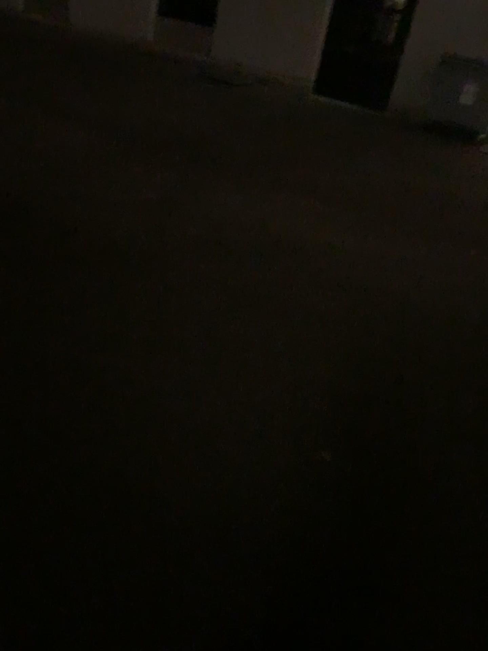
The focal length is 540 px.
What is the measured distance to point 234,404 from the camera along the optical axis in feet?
7.63

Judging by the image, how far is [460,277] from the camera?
4051 millimetres

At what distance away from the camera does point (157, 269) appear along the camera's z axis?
11.2 feet

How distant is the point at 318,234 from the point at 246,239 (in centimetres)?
67

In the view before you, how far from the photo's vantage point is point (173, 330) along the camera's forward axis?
9.19 feet

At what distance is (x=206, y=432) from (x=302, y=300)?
140cm

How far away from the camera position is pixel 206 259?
12.0 ft

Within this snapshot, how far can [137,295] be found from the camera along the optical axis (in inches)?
121

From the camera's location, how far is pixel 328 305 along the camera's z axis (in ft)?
10.9

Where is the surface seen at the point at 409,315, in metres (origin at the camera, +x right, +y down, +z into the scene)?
(1.02, -0.02, 3.34)

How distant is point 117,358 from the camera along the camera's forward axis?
2.51 meters

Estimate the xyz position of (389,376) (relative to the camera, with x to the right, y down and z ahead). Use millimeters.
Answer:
(723, 287, 2697)

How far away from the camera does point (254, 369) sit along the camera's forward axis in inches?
102

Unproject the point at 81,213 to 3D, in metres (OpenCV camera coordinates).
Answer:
(-1.19, -0.77, 4.02)
